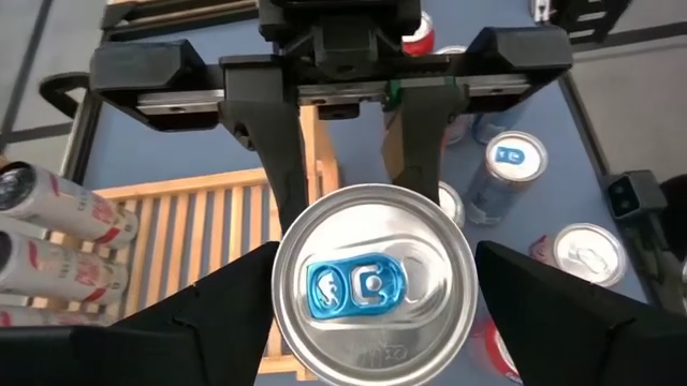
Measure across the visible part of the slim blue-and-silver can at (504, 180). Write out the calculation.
Actual span ~ 4.9 cm
Opposite edges: (482, 161), (520, 194)
Apparent span = sqrt((520 - 482)**2 + (194 - 161)**2) = 50 px
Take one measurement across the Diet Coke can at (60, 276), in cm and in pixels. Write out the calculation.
Actual span ~ 5.3 cm
Opposite edges: (57, 297), (65, 247)
Apparent span = sqrt((65 - 57)**2 + (297 - 247)**2) = 51 px
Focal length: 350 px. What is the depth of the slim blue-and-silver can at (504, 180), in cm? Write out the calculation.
Distance = focal length * actual span / apparent span = 350 * 4.9 / 50 = 34.3 cm
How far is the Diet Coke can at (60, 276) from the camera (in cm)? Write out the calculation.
Distance = focal length * actual span / apparent span = 350 * 5.3 / 51 = 36.4 cm
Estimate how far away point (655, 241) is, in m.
0.37
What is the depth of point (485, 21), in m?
0.56
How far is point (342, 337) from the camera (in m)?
0.09
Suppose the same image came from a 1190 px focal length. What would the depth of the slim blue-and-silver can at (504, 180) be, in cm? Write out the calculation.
Distance = focal length * actual span / apparent span = 1190 * 4.9 / 50 = 116.6 cm
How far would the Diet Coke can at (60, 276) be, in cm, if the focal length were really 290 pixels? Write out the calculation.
Distance = focal length * actual span / apparent span = 290 * 5.3 / 51 = 30.1 cm
